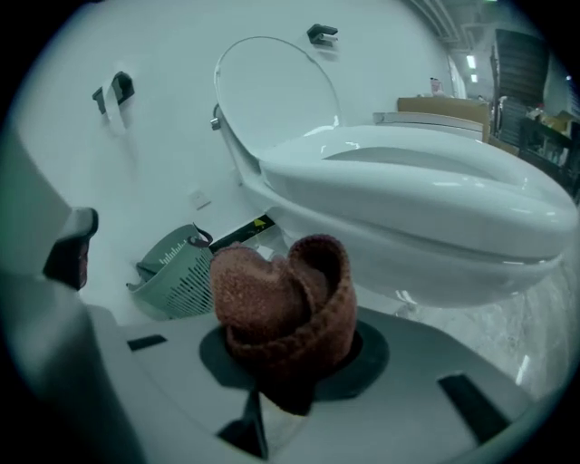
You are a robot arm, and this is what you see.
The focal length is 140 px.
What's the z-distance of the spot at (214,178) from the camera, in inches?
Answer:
24
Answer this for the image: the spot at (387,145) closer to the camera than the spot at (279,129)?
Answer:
Yes
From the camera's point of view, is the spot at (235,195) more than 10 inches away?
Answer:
Yes
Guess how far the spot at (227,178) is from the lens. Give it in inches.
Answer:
25
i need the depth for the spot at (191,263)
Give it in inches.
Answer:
15
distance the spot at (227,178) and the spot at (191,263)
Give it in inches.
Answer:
18
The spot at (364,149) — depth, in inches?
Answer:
11
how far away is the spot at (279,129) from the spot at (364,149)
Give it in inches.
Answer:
9
